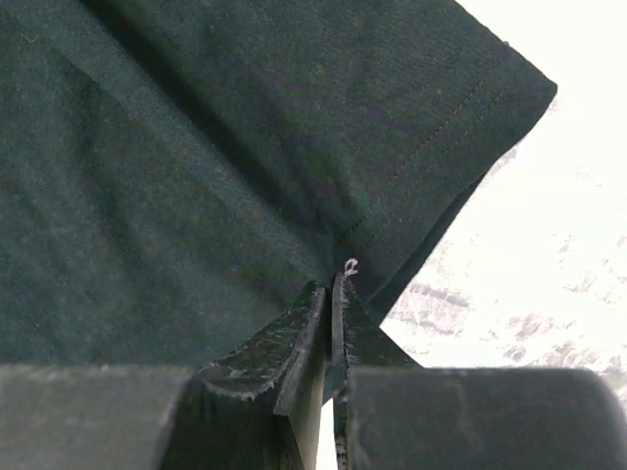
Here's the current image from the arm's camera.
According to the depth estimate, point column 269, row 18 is 14 centimetres from the camera.
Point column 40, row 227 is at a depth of 17 centimetres.
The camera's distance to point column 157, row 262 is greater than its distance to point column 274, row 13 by 3 centimetres.
